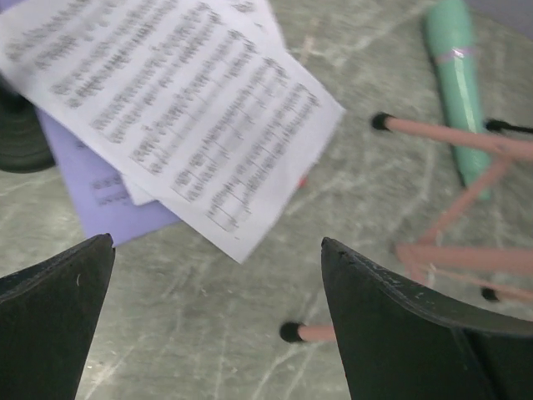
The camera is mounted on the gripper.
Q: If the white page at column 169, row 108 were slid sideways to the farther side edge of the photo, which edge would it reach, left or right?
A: Right.
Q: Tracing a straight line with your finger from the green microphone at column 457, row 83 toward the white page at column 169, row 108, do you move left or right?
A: Left.
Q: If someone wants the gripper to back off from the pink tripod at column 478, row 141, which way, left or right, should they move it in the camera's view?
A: Left.
